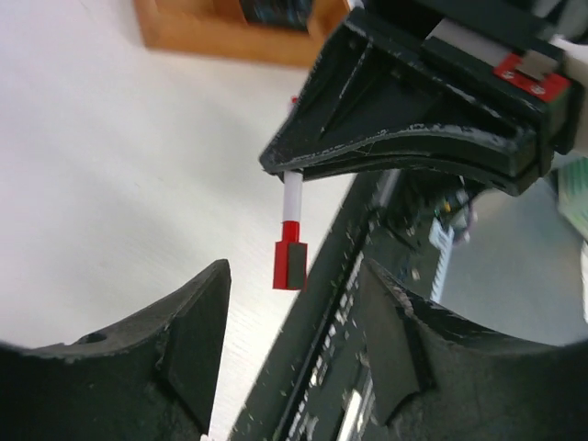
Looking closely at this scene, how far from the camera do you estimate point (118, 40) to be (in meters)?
0.328

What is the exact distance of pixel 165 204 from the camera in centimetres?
30.2

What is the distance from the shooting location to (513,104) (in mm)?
106

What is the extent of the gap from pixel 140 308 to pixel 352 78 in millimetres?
221

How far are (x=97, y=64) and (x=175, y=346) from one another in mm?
318

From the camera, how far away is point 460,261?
1.620ft

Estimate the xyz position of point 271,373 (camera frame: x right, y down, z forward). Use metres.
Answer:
(-0.024, 0.132, 0.307)

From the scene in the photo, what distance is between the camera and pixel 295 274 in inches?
6.60

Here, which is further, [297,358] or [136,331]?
[297,358]

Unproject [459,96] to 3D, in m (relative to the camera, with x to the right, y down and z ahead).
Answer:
(0.054, -0.042, 0.120)

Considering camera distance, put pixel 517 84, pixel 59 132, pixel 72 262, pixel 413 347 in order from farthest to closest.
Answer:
pixel 59 132, pixel 72 262, pixel 517 84, pixel 413 347

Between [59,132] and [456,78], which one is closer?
[456,78]

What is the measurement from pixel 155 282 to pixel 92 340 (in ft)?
0.716

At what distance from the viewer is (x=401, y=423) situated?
90mm

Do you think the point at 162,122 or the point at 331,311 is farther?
the point at 331,311

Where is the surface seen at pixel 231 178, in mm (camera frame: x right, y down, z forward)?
(-66, -39, 344)

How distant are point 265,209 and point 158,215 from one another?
10.2cm

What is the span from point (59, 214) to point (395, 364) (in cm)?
26.1

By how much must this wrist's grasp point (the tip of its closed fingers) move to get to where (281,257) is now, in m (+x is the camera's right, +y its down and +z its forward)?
(-0.006, -0.001, 0.019)

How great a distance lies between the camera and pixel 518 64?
10.3 cm

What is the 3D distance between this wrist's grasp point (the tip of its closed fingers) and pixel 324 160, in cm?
5.5

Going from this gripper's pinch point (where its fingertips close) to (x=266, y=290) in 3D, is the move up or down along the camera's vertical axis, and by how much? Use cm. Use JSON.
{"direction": "down", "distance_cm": 4.6}

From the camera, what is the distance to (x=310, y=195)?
39.2 centimetres

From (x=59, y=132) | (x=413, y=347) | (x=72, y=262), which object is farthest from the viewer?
(x=59, y=132)

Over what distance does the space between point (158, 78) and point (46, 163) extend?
129mm

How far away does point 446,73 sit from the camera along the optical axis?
0.122 metres

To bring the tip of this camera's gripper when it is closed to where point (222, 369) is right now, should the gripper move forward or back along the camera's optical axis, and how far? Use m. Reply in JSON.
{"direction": "forward", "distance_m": 0.136}
